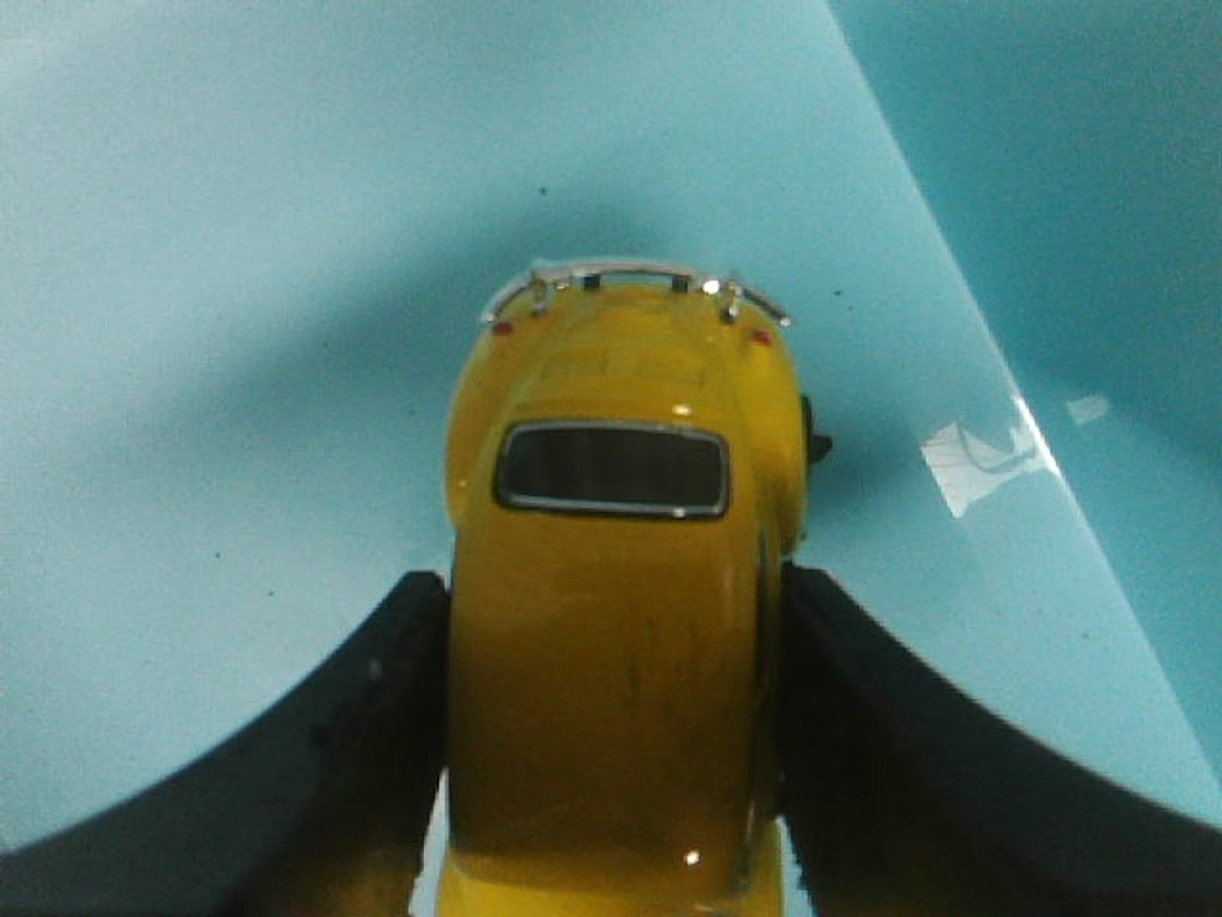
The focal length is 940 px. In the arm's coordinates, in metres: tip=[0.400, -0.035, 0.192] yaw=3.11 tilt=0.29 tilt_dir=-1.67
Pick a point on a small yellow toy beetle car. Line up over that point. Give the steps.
Small yellow toy beetle car: pixel (631, 457)
Going straight down, the gripper lands at: (609, 688)
Offset right in the image: about 0.000 m
Offset up in the image: about 0.030 m
Image right, in the arm's axes = (cos(yaw), sin(yaw)) = (cos(3.11), sin(3.11)) = (-1.000, 0.032)
Image up, in the arm's axes = (-sin(yaw), cos(yaw)) = (-0.032, -1.000)
Move = offset right * image right + offset up * image up = 0.000 * (-1.000, 0.032) + 0.030 * (-0.032, -1.000) = (-0.001, -0.030) m
New position = tip + move = (0.400, -0.035) + (-0.001, -0.030) = (0.399, -0.065) m
Length of the move = sqrt((-0.001)^2 + (-0.030)^2) = 0.030 m
Lined up already (within 0.02 m)? 0.030 >= 0.02, so no
